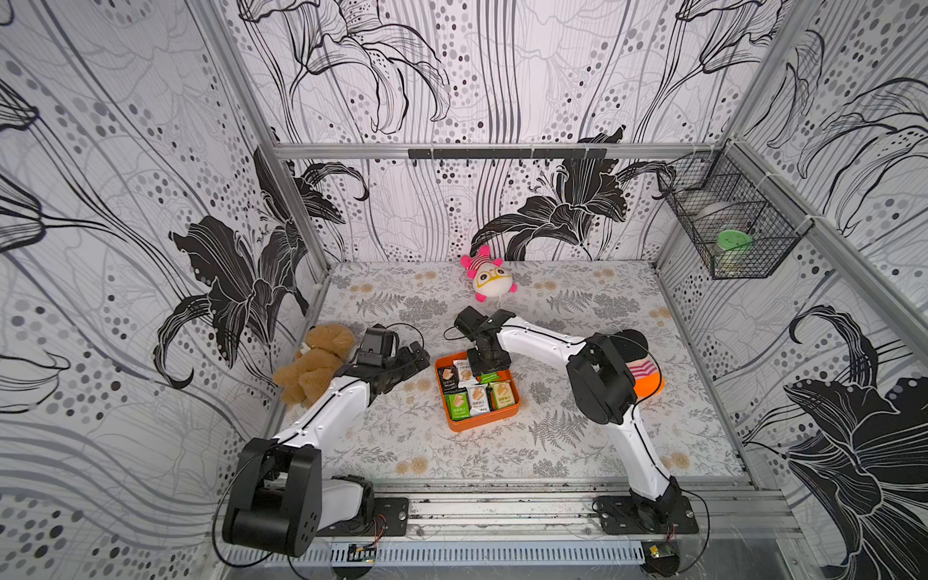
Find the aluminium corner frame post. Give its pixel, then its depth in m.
(285, 184), 0.995 m
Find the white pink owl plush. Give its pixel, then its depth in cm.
(489, 279), 109.8 cm
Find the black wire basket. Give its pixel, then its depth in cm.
(741, 224), 82.6 cm
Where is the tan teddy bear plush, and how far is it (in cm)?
(327, 344), 93.0 cm
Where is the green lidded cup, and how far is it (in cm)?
(732, 243), 80.3 cm
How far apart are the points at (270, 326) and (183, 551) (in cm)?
50.1
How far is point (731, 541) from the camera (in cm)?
72.1
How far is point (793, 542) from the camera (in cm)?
72.2
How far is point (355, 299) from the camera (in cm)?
114.5
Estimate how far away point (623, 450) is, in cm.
62.2
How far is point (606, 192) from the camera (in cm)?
107.3
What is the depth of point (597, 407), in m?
0.563
